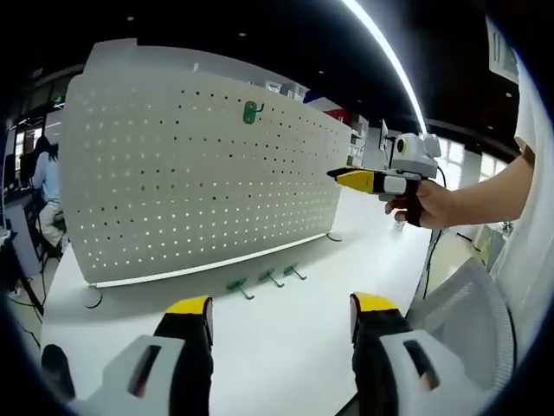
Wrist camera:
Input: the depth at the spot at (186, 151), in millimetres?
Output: 255 mm
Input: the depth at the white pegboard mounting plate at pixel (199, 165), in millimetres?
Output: 278 mm
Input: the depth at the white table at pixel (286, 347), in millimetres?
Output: 214 mm
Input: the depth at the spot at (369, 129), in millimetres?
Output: 4791 mm
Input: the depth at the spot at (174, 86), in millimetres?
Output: 196 mm
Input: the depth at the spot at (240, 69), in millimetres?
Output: 2326 mm
